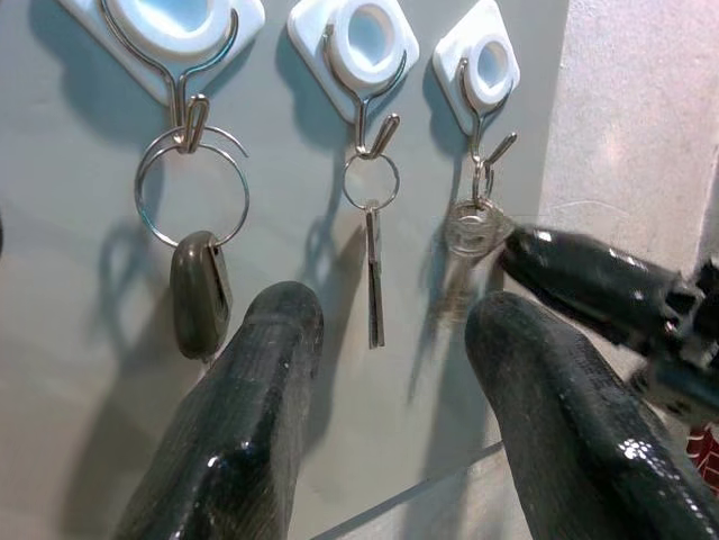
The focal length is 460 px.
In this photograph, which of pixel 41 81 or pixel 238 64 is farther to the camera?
pixel 238 64

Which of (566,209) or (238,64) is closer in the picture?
(238,64)

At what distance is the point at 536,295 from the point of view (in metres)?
0.214

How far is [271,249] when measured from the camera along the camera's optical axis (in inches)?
5.96

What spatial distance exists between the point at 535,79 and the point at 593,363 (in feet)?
0.607

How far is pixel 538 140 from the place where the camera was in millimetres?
229

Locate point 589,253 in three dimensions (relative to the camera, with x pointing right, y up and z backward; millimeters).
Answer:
(98, 7, -197)

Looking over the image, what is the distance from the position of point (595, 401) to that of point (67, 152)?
4.94 inches

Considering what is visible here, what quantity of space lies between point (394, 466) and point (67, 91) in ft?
0.632

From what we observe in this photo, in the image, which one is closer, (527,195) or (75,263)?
(75,263)

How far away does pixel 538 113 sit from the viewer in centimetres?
22.3

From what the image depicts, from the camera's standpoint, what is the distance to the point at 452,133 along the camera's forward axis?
0.621 feet

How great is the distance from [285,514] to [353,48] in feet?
0.445

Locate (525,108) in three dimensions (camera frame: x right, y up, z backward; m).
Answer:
(0.076, 0.076, -0.215)

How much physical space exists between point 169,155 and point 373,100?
73mm

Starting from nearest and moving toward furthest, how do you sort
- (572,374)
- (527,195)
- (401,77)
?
(572,374) < (401,77) < (527,195)

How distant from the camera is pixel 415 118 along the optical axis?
0.577 feet

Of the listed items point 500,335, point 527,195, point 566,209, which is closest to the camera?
point 500,335

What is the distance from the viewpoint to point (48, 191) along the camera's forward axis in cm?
11.1

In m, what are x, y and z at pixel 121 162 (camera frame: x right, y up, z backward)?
(-0.064, 0.028, -0.119)

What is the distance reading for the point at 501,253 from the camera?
22.0cm

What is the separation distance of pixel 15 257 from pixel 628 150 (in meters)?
0.330

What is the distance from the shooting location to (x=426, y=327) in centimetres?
20.5
